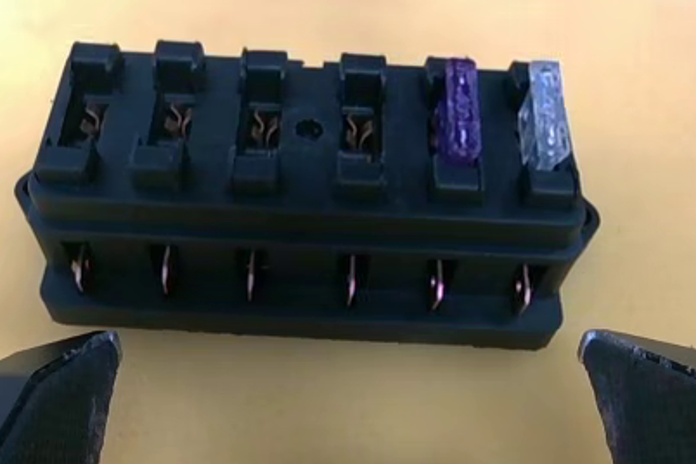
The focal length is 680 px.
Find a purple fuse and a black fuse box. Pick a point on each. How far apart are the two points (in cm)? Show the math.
Purple fuse: at (457, 109), depth ≈ 10.8 cm
Black fuse box: at (250, 193), depth ≈ 10.6 cm
Difference in the image plane ≈ 3.6 cm
Depth difference = 10.8 - 10.6 = 0.2 cm
Straight-line distance = √(difference in the image plane² + depth difference²) = √(3.6² + 0.2²) = 3.6 cm
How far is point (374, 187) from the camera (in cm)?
10.2
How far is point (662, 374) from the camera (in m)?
0.081
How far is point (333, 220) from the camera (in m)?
0.105
